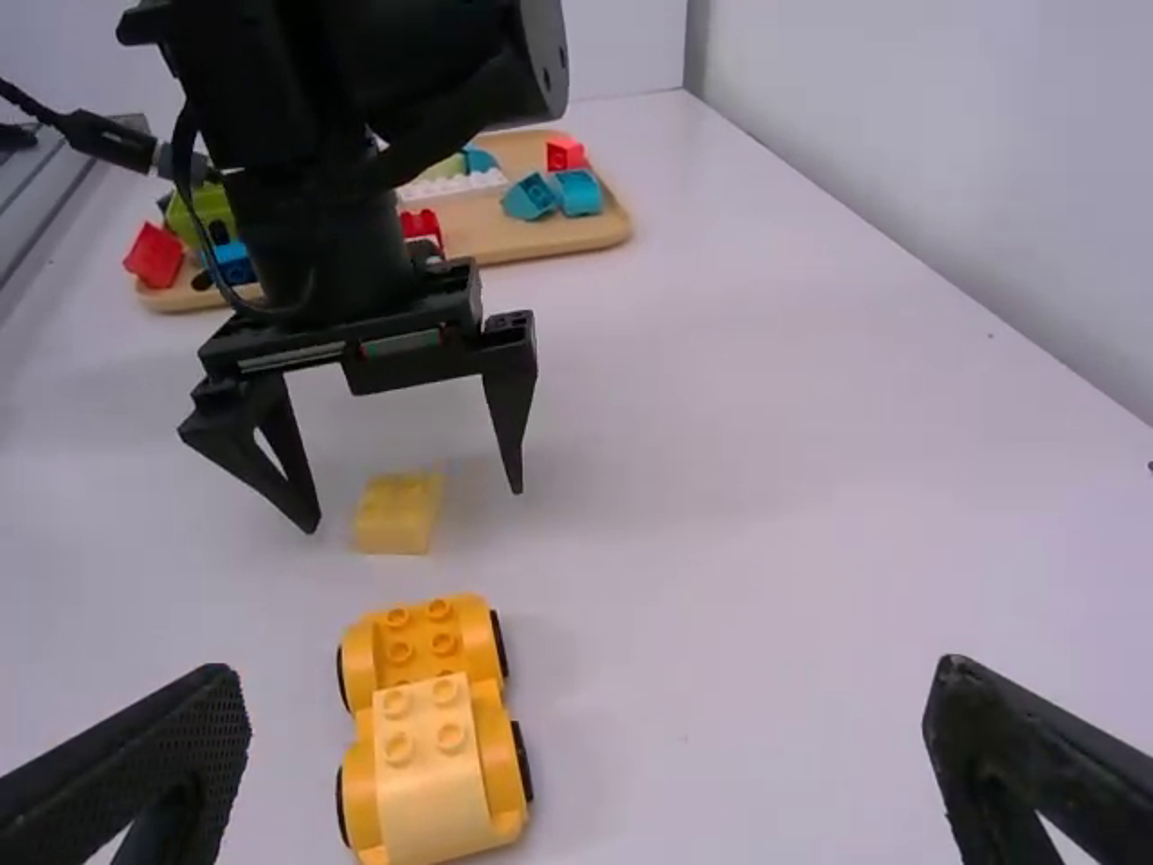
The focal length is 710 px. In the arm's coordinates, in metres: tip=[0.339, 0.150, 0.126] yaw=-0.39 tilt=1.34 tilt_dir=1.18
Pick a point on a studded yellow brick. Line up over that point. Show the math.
Studded yellow brick: pixel (435, 775)
Where the gripper would land: below the picture
Error right in the picture ≈ -0.047 m
Error up in the picture ≈ 0.049 m
Picture right, in the arm's axes = (cos(yaw), sin(yaw)) = (cos(-0.39), sin(-0.39)) = (0.925, -0.380)
Picture up, in the arm's axes = (-sin(yaw), cos(yaw)) = (0.380, 0.925)
Move = error right × picture right + error up × picture up = -0.047 × (0.925, -0.380) + 0.049 × (0.380, 0.925) = (-0.025, 0.063) m
Goal = tip + move = (0.339, 0.150) + (-0.025, 0.063) = (0.314, 0.213) m
Length of the move = √((-0.025)² + 0.063²) = 0.068 m
Already lined up (within 0.02 m)? 0.068 ≥ 0.02, so no
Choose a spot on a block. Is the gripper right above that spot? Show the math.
Block: pixel (442, 635)
Where the gripper would land: below the picture
Error right in the picture ≈ -0.056 m
Error up in the picture ≈ 0.108 m
Picture right, in the arm's axes = (cos(yaw), sin(yaw)) = (cos(-0.39), sin(-0.39)) = (0.925, -0.380)
Picture up, in the arm's axes = (-sin(yaw), cos(yaw)) = (0.380, 0.925)
Move = error right × picture right + error up × picture up = -0.056 × (0.925, -0.380) + 0.108 × (0.380, 0.925) = (-0.011, 0.121) m
Goal = tip + move = (0.339, 0.150) + (-0.011, 0.121) = (0.328, 0.271) m
Length of the move = √((-0.011)² + 0.121²) = 0.121 m
Lined up (within 0.02 m)? 0.121 ≥ 0.02, so no
